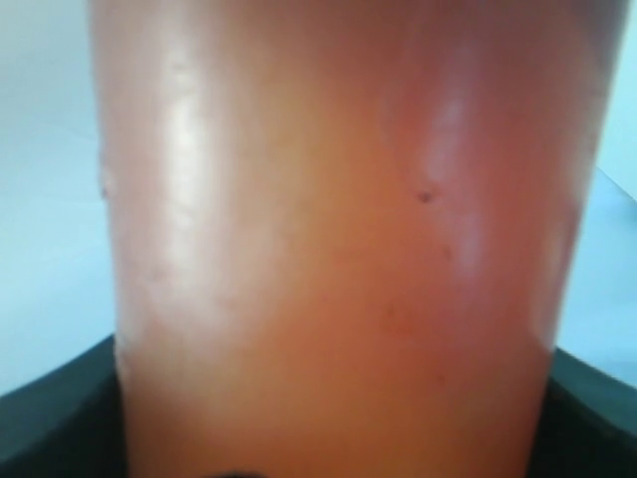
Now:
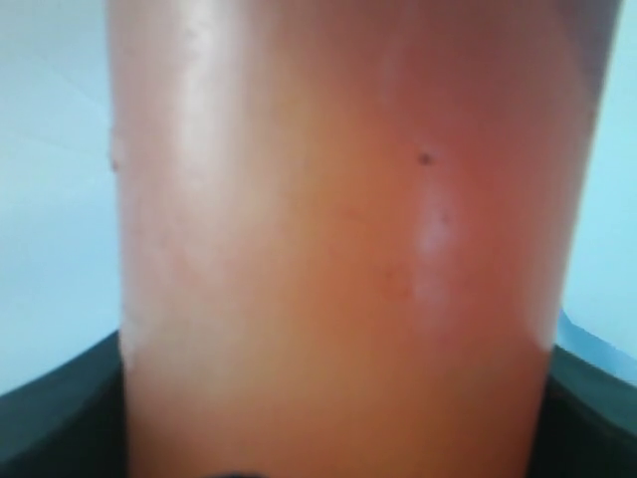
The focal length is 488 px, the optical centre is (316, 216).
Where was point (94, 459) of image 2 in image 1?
on the gripper
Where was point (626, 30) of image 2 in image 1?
out of view
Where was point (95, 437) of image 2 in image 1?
on the gripper
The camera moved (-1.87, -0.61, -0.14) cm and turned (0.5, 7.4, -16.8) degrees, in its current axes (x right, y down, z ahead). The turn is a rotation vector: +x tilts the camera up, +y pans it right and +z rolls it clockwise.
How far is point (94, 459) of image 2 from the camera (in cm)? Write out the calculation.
In image 1: it moves with the camera, so can't triangulate
Depth by eye ≈ 7.5 cm
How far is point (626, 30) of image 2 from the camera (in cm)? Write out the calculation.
In image 1: out of view, so can't triangulate
Depth by eye ≈ 25.4 cm
